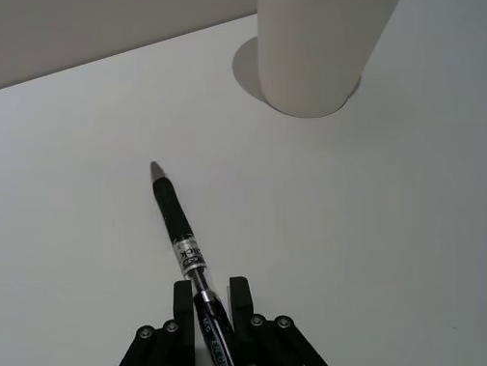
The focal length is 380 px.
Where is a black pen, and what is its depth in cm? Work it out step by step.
Position in the image: (216, 327)
Opposite edges: (181, 269), (205, 261)
Apparent size = sqrt((205 - 181)^2 + (269 - 261)^2) = 25 px
True size ≈ 1.2 cm
Distance = focal length * true size / apparent size = 380 * 1.2 / 25 = 18.2 cm
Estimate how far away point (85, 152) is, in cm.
22.0
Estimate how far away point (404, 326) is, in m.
0.175
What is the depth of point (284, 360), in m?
0.133
